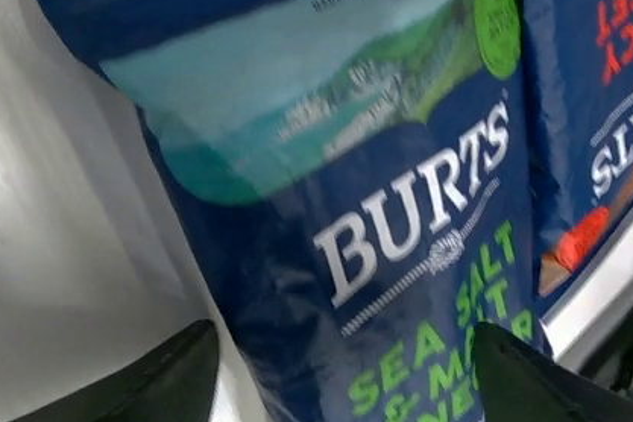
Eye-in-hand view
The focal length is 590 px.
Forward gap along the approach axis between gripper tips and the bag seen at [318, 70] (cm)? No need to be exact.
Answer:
About 2 centimeters.
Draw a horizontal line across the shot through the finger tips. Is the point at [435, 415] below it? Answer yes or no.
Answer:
Yes.
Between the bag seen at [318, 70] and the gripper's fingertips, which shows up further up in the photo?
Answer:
The bag seen at [318, 70].
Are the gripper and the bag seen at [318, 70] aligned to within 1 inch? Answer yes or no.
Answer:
No.
